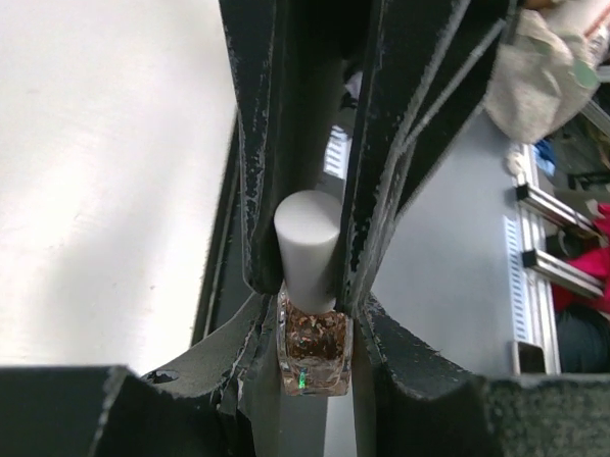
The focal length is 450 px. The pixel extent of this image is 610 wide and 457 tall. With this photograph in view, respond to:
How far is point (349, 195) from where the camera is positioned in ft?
0.297

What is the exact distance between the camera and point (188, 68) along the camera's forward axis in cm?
45.6

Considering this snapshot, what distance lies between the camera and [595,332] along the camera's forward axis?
82.9cm

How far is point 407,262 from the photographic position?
1.837 ft

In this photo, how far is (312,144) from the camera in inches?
4.33

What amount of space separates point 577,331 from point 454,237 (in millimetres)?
381

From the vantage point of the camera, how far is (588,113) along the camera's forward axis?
2.975 m

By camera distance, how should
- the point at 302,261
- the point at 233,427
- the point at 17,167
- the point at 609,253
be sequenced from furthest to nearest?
the point at 609,253, the point at 17,167, the point at 302,261, the point at 233,427

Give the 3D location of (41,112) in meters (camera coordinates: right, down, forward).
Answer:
(-0.211, -0.093, 0.363)

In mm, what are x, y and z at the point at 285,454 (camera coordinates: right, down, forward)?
(-17, 200, 388)

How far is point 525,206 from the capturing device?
0.766m

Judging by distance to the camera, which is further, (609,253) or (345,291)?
(609,253)

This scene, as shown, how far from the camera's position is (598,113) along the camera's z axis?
294.4 centimetres

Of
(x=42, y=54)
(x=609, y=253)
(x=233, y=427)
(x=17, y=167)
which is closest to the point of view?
(x=233, y=427)

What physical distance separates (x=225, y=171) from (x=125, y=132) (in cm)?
9.6

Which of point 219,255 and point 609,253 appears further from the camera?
point 609,253

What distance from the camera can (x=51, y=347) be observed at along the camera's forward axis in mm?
318

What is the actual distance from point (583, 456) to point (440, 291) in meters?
0.578

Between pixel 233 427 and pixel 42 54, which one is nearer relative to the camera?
pixel 233 427

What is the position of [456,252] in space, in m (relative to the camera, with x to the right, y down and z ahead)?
(0.215, 0.034, 0.623)

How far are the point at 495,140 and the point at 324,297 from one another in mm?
765

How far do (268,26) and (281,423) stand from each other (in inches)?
14.82

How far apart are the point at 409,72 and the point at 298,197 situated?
0.118ft
